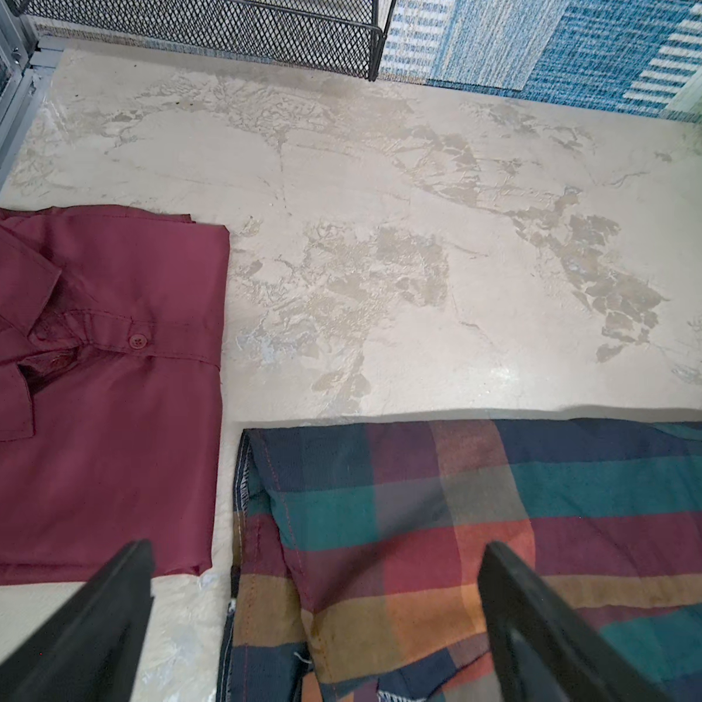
I need the approach-axis distance from the fingertips to the maroon shirt at (38, 432).
a) 301 millimeters
b) 599 millimeters
c) 152 millimeters

c)

Under 140 millimeters from my fingertips to the plaid shirt at (674, 525)?
a) No
b) Yes

a)

how far left-right is the maroon shirt at (38, 432) relative to the hand
a) 183 millimeters left
b) 183 millimeters right

a)

